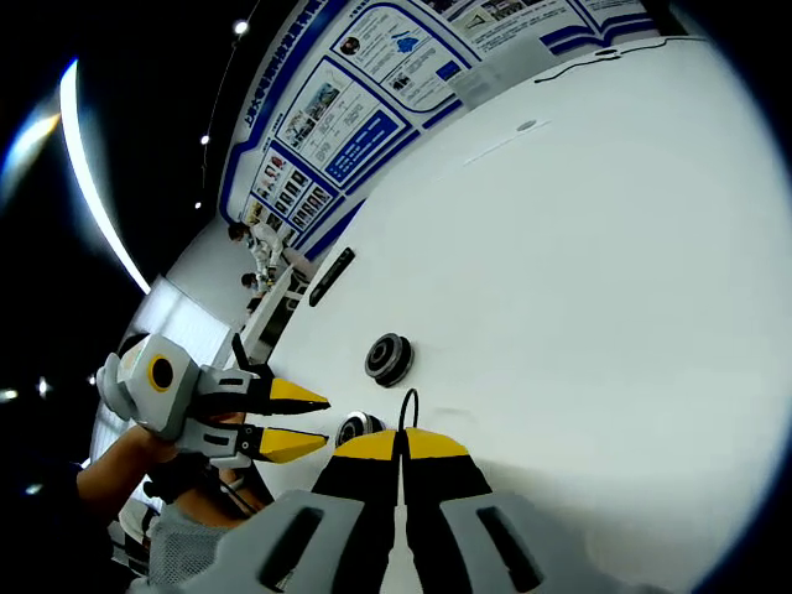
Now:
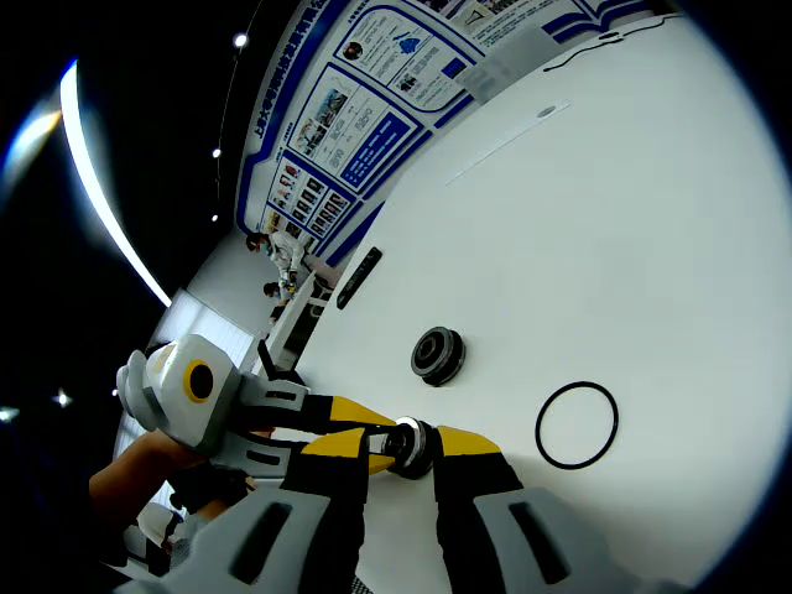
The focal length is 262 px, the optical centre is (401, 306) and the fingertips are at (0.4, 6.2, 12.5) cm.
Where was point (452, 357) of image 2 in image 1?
[400, 361]
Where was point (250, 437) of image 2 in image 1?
[206, 422]
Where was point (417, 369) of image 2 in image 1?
[369, 371]
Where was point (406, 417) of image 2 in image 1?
[357, 411]
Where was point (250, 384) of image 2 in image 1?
[206, 375]
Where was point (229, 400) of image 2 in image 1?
[189, 390]
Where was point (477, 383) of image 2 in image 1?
[422, 385]
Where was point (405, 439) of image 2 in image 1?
[354, 431]
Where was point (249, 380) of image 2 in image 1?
[205, 372]
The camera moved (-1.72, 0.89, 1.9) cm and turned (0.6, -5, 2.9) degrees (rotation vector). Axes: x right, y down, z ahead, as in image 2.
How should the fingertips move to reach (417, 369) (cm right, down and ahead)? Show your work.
Same point in image 1: (369, 371)
Lens distortion: small
With the camera's turn undone = (369, 371) rotated by (-0.6, 5, -2.9) degrees = (395, 374)
Shift in x = 395 − 417 = -22 px
Pixels from centre = 395 − 401 = -6 px
Depth = (focal length × move right − pixels from centre × move ahead) / shift = (262 × (-1.72) − (-6) × 1.9) / (-22) = (-450.64 − (-11.4)) / (-22) = -439.24 / (-22) = 20.0 cm
Right of the camera = (x − centre x) × depth / focal length = (417 − 401) × 20.0 / 262 = 1.2 cm
Down from the camera = (y − centre y) × depth / focal length = (369 − 306) × 20.0 / 262 = 4.8 cm
From the fingertips = (right, down, depth) − fingertips = (1.2, 4.8, 20.0) − (0.4, 6.2, 12.5) = (0.8, -1.4, 7.5) cm
Between the fingers? no
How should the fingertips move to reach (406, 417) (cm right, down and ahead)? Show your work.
Same point in image 1: (357, 411)
Lens distortion: too large to triangulate
Depth ≈ 16.8 cm
Right of the camera ≈ 0.4 cm
Down from the camera ≈ 7.6 cm
From the fingertips = (right, down, depth) − fingertips = (0.4, 7.6, 16.8) − (0.4, 6.2, 12.5) = (0.0, 1.4, 4.3) cm
Between the fingers? no
